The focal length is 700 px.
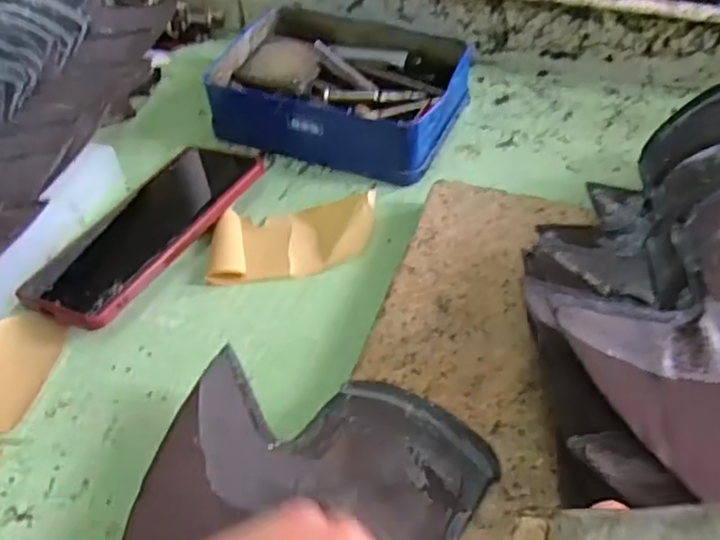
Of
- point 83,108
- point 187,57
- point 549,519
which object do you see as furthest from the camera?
point 187,57

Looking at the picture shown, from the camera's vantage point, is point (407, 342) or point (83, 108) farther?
point (83, 108)

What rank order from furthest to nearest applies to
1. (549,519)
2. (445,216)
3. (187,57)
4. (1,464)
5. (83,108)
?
(187,57) → (83,108) → (445,216) → (1,464) → (549,519)

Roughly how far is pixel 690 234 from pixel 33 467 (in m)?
0.338

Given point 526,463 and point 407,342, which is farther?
point 407,342

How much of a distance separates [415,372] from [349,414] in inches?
1.71

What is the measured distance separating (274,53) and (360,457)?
0.352 m

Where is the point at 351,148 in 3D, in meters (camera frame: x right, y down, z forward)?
(-0.006, -0.084, 0.483)

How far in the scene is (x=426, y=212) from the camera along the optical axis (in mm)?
439

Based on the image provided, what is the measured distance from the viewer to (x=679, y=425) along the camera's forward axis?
27.2 cm

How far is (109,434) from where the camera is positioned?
0.376 metres

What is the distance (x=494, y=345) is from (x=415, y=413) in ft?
0.201

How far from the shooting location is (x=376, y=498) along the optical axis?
31.3 cm

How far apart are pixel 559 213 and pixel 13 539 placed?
34.7 cm

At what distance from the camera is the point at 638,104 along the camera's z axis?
53.6 cm

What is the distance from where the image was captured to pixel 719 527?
162 mm

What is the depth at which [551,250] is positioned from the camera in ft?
1.174

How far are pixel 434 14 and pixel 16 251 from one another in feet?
1.186

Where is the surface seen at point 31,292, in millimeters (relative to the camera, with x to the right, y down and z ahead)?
(-205, 14, 439)

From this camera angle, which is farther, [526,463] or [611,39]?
[611,39]

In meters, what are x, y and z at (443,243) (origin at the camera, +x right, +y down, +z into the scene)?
(0.051, -0.016, 0.420)

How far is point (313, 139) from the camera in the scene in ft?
1.615

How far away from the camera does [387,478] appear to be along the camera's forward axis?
12.53 inches
